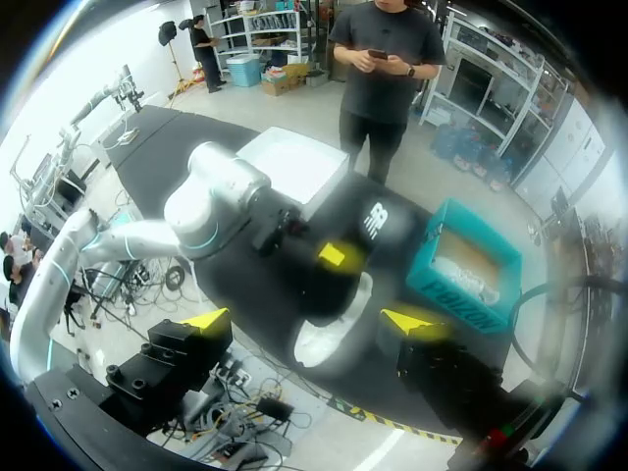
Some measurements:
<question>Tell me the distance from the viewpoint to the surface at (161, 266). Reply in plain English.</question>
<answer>The distance between the camera and the surface at (161, 266) comes out to 1.44m.</answer>
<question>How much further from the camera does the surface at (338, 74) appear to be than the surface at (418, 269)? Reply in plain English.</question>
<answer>The distance from the camera to the surface at (338, 74) exceeds that to the surface at (418, 269) by 2.42m.</answer>
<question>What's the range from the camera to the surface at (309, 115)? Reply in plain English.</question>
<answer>The distance between the camera and the surface at (309, 115) comes out to 2.34m.</answer>
